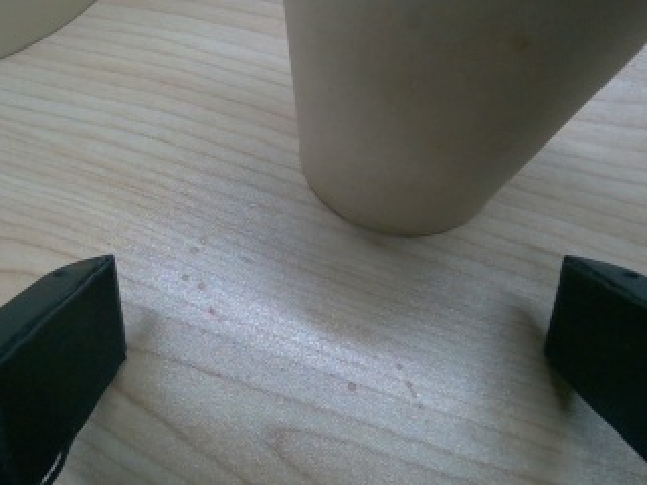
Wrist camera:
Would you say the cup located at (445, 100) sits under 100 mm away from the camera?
Yep.

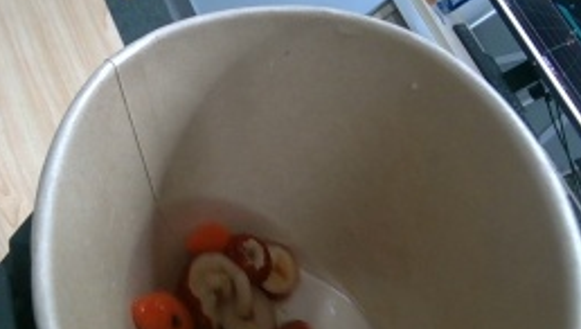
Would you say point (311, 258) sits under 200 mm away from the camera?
Yep.

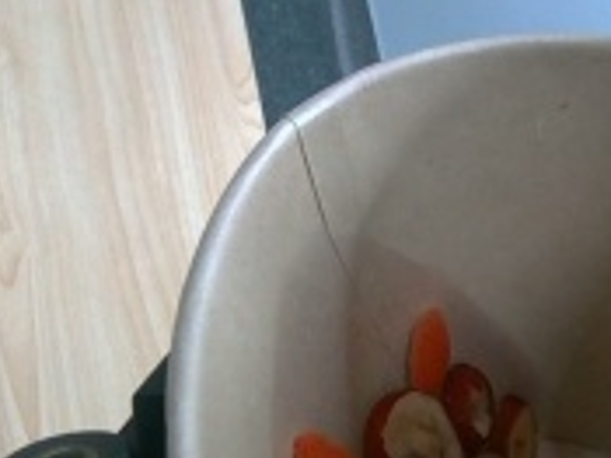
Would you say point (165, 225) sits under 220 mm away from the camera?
Nope.

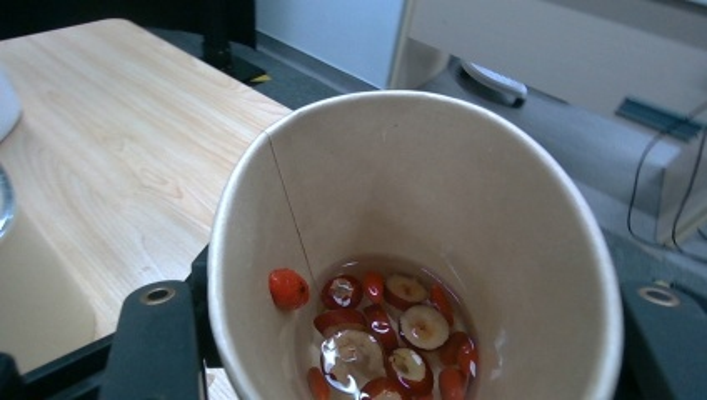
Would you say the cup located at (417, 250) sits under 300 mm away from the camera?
Yep.

